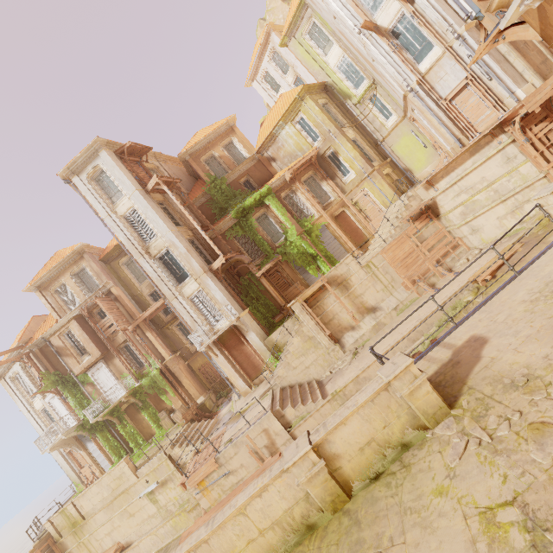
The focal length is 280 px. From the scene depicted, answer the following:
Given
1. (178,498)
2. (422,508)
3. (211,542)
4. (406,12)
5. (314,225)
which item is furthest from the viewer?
(314,225)

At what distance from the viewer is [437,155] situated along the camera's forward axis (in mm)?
20984

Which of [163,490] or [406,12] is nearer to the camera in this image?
[406,12]

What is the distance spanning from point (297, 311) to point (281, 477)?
11685mm

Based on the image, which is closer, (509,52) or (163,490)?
(509,52)

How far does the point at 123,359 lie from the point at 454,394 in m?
25.0

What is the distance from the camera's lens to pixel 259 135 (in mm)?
25578

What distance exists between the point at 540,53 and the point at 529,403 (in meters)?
19.8

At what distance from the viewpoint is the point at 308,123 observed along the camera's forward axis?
895 inches

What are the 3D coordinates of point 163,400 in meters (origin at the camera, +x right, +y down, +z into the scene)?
(-9.46, 10.40, 23.19)

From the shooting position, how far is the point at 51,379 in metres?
22.9

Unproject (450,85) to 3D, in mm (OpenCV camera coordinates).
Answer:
(9485, -10379, 15062)

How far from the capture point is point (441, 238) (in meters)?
16.9

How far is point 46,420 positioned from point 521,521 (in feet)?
110

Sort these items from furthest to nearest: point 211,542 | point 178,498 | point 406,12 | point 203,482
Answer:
1. point 178,498
2. point 406,12
3. point 203,482
4. point 211,542

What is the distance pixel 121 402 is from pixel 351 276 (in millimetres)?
21165

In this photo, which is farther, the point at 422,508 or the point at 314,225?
the point at 314,225

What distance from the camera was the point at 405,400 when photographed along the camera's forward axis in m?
5.01

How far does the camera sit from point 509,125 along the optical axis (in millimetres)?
12742

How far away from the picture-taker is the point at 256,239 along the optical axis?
869 inches

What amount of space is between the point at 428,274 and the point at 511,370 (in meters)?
12.7

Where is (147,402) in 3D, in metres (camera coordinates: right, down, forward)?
(-10.72, 10.44, 22.95)

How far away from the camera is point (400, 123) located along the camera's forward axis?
21438 millimetres
